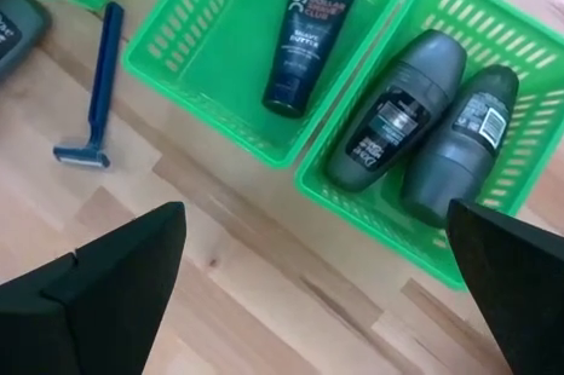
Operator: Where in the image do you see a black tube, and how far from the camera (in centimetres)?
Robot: (309,24), 25.8 cm
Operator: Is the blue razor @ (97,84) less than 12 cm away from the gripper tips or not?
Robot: No.
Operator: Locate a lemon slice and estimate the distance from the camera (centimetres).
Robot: Not found.
